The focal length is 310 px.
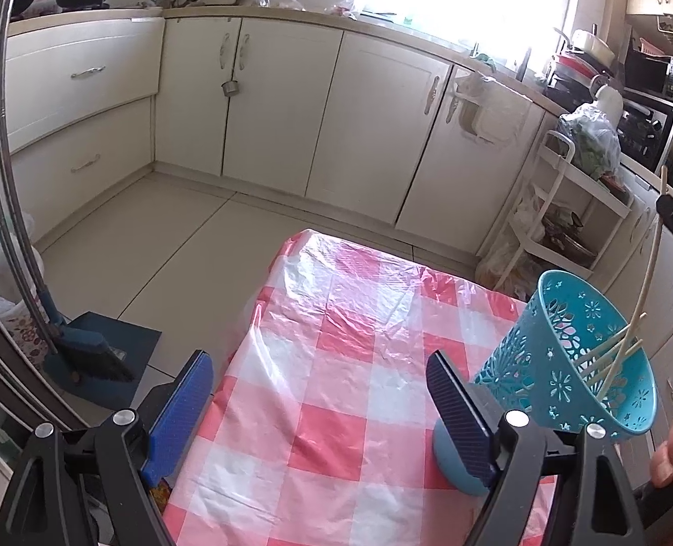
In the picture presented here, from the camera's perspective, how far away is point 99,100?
686 mm

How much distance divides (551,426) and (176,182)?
145.2 centimetres

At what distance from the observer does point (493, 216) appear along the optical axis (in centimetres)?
107.5

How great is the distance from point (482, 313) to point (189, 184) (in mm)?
1270

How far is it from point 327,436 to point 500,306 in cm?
30.5

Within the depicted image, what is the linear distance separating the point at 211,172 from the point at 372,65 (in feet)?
2.543

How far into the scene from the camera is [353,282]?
1.152ft

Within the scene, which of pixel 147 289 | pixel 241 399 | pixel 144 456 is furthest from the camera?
pixel 147 289

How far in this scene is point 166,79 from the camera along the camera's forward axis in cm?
92.4

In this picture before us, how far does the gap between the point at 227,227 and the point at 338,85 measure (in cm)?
63.2

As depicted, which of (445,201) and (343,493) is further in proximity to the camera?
(445,201)

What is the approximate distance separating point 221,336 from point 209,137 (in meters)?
0.815

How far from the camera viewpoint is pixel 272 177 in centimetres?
116.7

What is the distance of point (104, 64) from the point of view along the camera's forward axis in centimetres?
61.1

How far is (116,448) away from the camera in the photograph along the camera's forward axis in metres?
0.052

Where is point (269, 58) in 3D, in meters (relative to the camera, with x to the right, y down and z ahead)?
(-0.217, -0.736, 0.864)

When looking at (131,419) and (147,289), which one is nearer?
(131,419)

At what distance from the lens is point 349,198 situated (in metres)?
1.168

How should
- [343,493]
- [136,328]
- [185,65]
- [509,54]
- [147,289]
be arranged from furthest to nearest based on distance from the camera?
[509,54]
[185,65]
[147,289]
[136,328]
[343,493]

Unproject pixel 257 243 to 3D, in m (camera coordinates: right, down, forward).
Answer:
(-0.271, -0.103, 1.046)

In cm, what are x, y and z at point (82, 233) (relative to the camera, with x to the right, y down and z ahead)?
(-91.0, -14.2, 83.8)

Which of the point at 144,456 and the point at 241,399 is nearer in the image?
the point at 144,456

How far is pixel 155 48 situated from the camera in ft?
2.642
